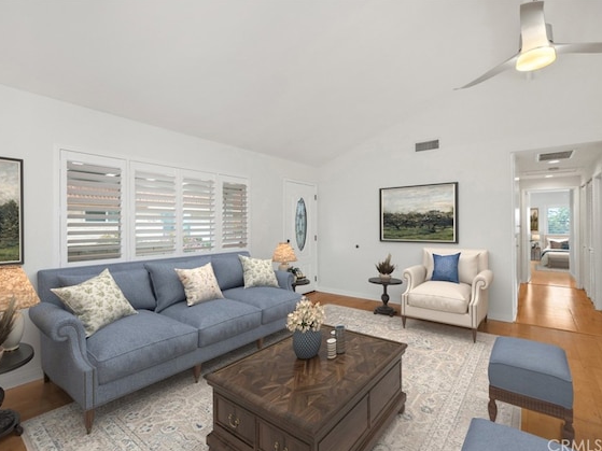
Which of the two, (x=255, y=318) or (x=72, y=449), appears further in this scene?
(x=255, y=318)

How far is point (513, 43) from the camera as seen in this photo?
367 cm

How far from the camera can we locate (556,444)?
4.35ft

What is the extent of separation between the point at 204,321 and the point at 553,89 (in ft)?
16.4

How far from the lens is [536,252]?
34.7 ft

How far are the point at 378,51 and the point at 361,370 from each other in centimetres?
320

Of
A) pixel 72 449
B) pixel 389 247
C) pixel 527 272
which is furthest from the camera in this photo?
pixel 527 272

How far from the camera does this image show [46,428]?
6.76 ft

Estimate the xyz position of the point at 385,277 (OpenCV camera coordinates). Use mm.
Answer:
(1255, 780, 4771)

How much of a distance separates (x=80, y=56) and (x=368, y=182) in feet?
14.5

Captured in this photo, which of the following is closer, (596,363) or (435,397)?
(435,397)

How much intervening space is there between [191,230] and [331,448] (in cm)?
316

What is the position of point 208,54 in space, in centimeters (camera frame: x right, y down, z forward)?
(-85, -157, 283)

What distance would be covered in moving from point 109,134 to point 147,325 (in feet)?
6.91

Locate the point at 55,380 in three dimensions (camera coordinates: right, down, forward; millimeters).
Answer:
(-1964, 1239, 2408)

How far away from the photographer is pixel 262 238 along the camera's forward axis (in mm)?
5077

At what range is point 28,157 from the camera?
2.69 metres

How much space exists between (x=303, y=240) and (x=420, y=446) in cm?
420

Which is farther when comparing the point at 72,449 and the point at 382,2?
the point at 382,2

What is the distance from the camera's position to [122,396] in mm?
2319

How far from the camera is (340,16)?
2.85 m

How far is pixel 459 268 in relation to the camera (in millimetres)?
4482

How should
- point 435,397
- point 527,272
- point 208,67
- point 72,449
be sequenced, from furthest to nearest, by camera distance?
point 527,272 → point 208,67 → point 435,397 → point 72,449
